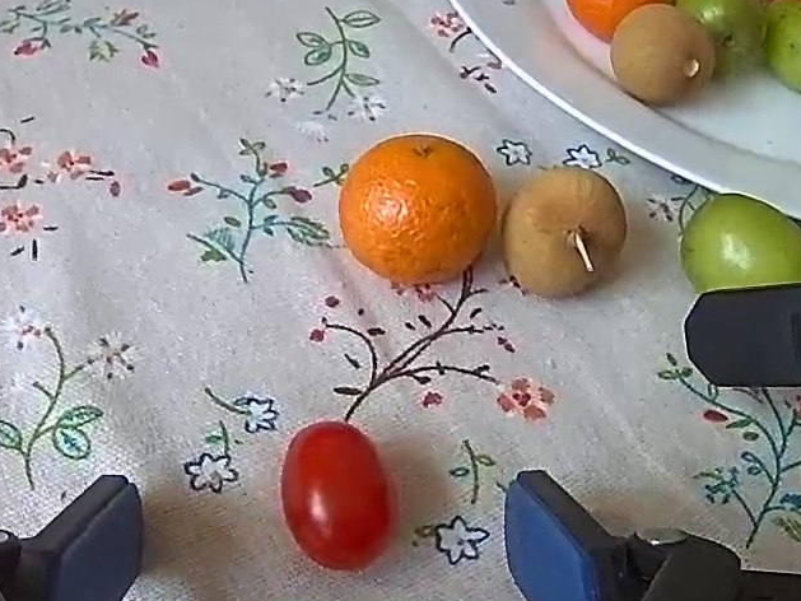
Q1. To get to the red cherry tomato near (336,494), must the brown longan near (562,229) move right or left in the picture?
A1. left

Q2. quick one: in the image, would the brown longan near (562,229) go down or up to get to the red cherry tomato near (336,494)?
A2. down

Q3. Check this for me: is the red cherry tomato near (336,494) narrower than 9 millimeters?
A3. no

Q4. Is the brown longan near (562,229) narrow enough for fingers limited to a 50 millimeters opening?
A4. yes

